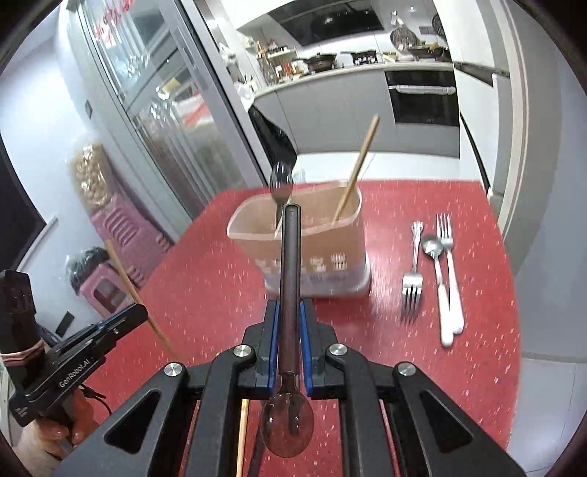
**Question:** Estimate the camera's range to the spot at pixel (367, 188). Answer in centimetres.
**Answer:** 46.5

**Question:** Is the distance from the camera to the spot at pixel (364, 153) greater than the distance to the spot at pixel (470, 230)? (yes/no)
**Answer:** No.

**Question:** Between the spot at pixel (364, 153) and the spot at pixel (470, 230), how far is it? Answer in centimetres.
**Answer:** 23.9

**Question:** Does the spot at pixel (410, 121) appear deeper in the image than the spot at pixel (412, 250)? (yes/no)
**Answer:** Yes.

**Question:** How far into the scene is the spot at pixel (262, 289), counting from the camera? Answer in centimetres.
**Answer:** 36.5

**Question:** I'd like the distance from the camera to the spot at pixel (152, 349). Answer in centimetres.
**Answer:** 34.6

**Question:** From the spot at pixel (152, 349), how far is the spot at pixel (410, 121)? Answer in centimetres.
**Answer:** 197.8

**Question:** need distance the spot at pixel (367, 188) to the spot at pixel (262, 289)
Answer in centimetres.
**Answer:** 31.3

